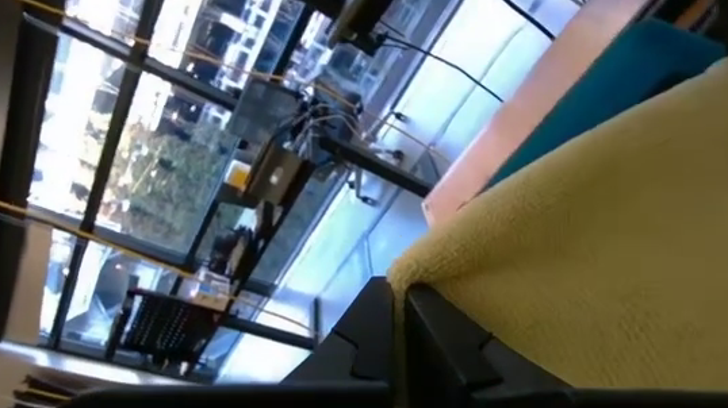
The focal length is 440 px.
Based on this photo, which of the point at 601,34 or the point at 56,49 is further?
the point at 56,49

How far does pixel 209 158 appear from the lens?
3.286m

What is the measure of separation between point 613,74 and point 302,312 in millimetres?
3165

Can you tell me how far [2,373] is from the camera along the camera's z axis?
142.65 inches

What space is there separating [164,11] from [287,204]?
1801mm

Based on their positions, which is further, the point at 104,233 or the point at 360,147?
the point at 104,233

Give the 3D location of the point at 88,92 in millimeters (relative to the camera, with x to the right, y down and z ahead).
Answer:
(-1800, -729, 2864)

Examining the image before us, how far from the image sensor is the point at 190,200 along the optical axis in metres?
3.436

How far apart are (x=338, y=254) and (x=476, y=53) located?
1.591 m

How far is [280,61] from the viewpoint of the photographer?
2980 mm

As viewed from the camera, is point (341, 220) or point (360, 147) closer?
point (360, 147)

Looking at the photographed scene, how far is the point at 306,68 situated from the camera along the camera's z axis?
9.830 ft

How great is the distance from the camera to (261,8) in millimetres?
2799

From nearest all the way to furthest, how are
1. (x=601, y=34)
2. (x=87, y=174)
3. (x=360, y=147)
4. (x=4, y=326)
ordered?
(x=601, y=34) → (x=360, y=147) → (x=87, y=174) → (x=4, y=326)

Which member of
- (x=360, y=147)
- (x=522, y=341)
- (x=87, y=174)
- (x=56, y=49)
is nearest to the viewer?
(x=522, y=341)

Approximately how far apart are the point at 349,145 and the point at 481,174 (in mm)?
1510

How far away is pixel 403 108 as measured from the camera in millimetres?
2938

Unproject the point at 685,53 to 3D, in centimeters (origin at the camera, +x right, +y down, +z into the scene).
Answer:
(20.0, -9.4, 27.5)

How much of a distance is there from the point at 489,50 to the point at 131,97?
7.542 feet

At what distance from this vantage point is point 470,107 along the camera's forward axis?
7.240 feet

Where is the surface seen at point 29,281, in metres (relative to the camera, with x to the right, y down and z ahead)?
(-2.786, 0.646, 3.569)

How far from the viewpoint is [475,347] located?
0.067 meters

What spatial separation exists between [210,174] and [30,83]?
1223mm
